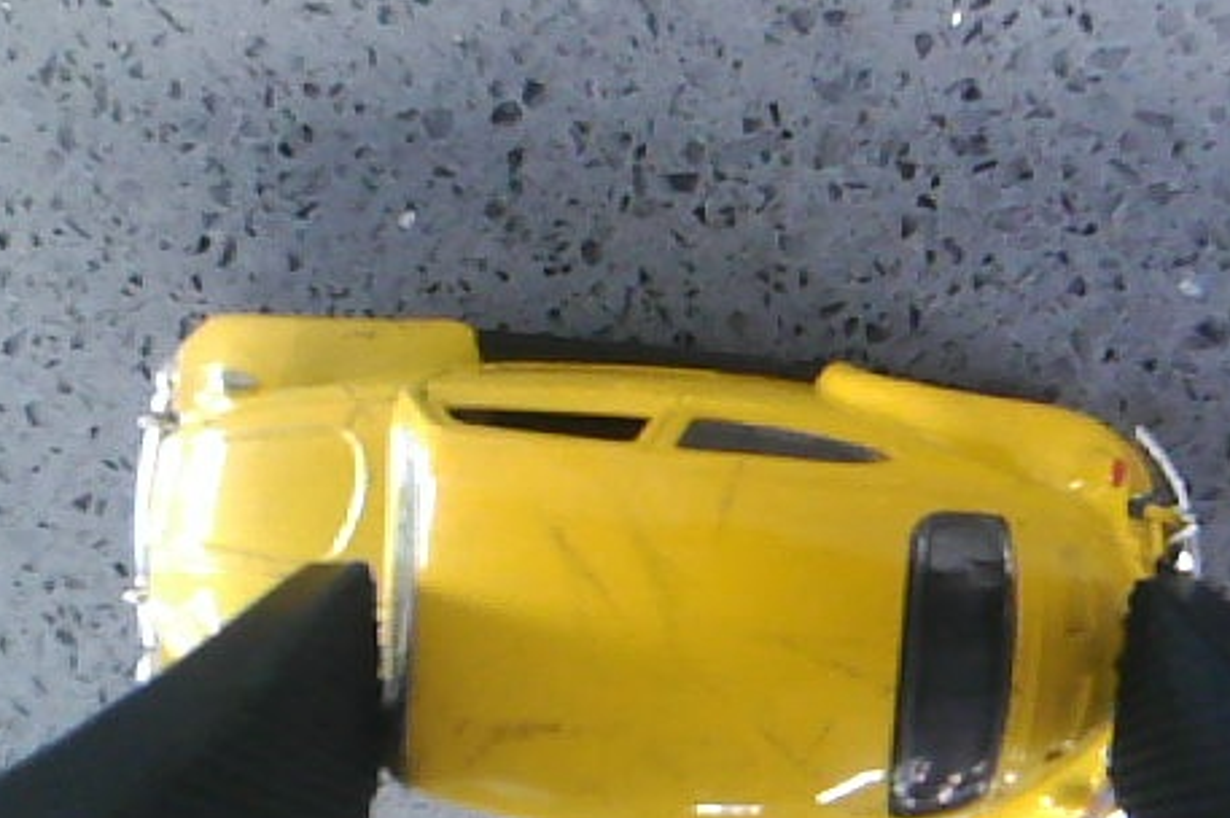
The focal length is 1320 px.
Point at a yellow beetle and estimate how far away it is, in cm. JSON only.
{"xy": [701, 606], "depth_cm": 10.3}
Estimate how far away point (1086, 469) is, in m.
0.121
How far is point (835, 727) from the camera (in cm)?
10.4
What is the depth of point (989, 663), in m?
0.105
